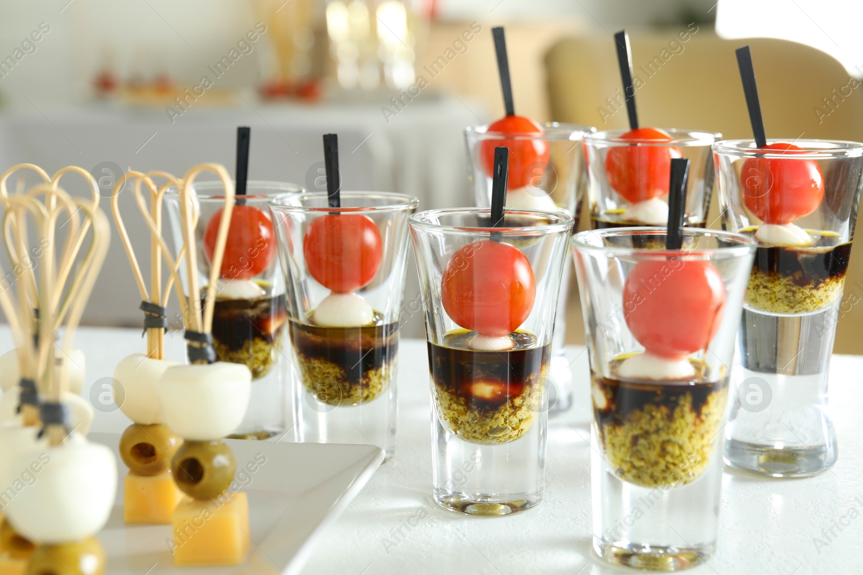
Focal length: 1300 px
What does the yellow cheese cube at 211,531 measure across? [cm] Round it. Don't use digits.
Two centimetres.

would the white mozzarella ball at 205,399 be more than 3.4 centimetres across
No.

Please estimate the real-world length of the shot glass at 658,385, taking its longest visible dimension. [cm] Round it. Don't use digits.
Nine centimetres.

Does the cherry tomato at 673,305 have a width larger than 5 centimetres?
No.

